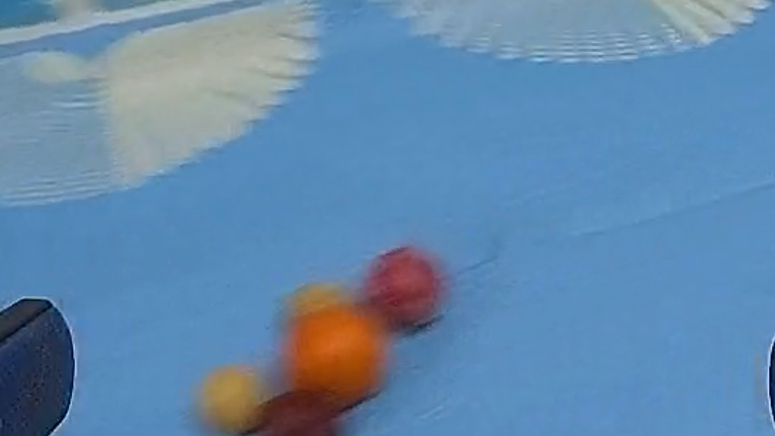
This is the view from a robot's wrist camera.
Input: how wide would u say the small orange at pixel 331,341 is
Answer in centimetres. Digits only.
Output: 3.6
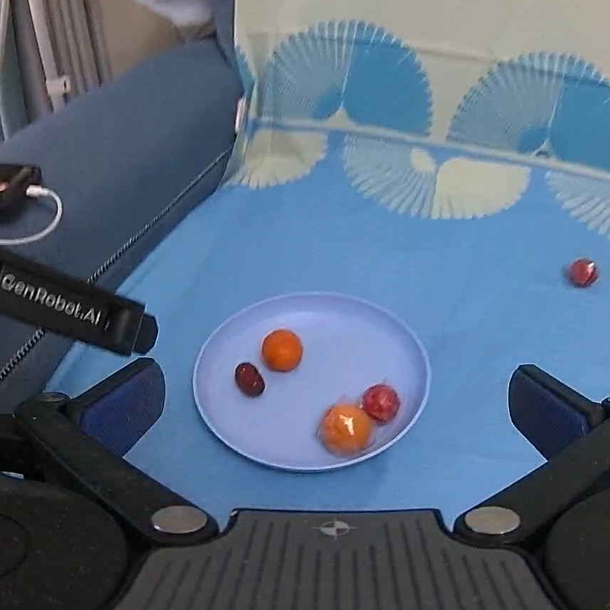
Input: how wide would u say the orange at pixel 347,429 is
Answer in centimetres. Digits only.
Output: 3.9
